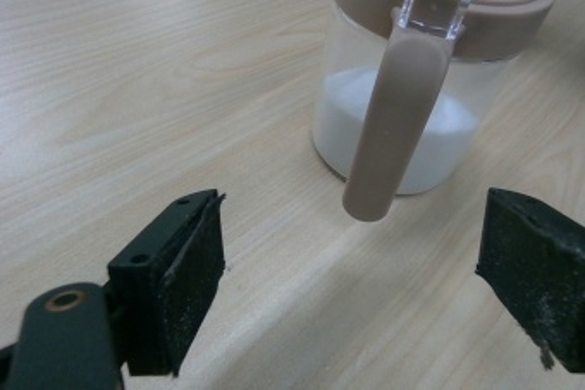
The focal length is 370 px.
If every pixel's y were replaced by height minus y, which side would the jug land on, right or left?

Right

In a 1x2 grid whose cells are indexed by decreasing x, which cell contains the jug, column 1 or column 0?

Column 0

